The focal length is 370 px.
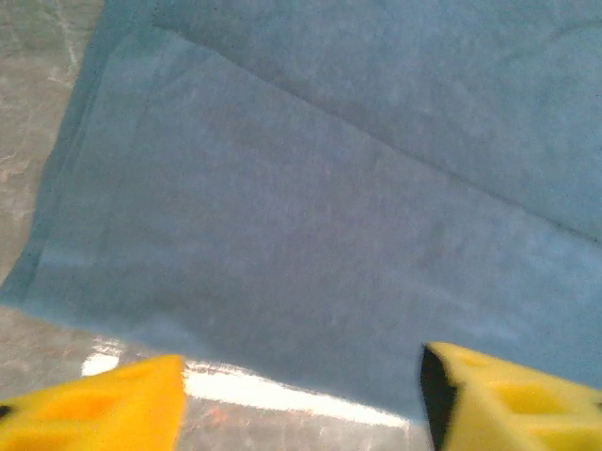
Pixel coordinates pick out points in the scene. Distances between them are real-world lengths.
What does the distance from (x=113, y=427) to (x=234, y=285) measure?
11.0 cm

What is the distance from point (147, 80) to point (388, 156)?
0.111m

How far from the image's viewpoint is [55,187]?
0.153 meters

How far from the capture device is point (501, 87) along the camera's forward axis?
178 mm

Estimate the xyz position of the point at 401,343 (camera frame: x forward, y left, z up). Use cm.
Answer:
(18.7, -5.3, -5.9)

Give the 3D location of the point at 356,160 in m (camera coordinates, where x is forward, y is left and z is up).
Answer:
(0.171, -0.028, 0.031)

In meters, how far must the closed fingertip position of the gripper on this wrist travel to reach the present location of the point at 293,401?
0.103

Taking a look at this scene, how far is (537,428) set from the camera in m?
0.056

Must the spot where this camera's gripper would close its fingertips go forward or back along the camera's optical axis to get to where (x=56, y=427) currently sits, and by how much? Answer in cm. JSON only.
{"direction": "back", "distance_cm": 3.4}

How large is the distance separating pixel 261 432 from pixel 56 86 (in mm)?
180

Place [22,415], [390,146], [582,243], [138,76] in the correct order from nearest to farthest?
[22,415], [138,76], [390,146], [582,243]

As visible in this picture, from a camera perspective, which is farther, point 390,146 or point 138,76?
point 390,146

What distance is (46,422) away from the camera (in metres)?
0.063

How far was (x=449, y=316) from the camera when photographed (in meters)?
0.189

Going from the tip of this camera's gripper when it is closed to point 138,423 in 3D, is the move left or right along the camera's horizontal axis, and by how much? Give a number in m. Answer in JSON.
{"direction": "left", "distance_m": 0.031}

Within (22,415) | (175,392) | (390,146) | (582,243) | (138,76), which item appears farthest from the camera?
(582,243)

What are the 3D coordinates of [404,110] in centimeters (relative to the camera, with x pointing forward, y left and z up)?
(17.2, -5.1, 5.4)

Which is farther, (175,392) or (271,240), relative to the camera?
(271,240)

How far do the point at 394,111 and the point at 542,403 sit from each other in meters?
0.134

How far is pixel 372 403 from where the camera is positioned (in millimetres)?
189

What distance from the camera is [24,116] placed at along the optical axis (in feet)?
0.484

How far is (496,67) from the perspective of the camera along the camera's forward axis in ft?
0.579

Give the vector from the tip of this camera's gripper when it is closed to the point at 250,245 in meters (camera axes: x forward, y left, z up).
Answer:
(0.075, 0.022, 0.026)

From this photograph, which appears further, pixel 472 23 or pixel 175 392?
pixel 472 23

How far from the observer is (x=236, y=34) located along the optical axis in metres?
0.156

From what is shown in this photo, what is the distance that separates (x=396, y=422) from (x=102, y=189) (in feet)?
0.600

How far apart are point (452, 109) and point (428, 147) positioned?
2.1cm
